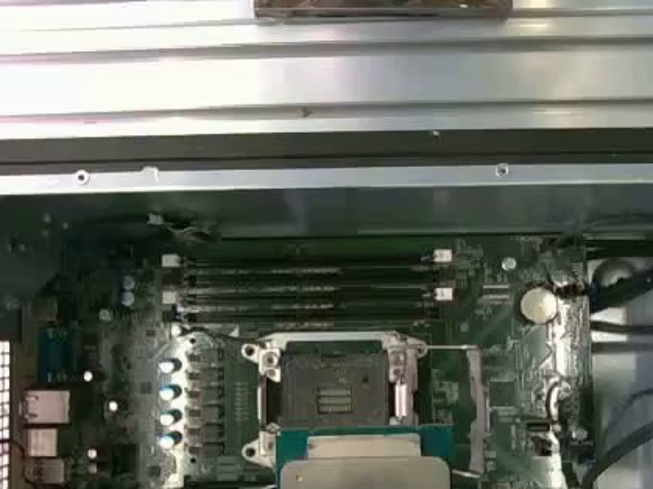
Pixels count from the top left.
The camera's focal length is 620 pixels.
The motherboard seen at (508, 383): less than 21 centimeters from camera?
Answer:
No.
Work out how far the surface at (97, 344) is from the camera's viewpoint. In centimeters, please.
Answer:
Around 34.5 centimeters.
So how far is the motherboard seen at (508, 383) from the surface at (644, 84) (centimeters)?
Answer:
Around 20.3 centimeters.
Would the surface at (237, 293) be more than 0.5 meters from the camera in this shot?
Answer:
No.
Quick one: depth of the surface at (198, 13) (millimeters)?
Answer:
Around 398 millimeters.
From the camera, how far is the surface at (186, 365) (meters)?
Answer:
Around 0.341 meters.
